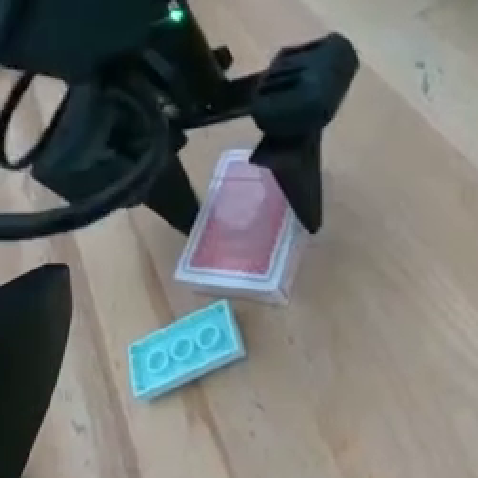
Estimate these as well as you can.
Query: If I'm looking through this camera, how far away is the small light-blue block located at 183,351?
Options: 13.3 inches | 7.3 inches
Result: 13.3 inches
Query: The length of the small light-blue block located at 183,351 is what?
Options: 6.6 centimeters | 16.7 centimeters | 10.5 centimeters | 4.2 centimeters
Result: 6.6 centimeters
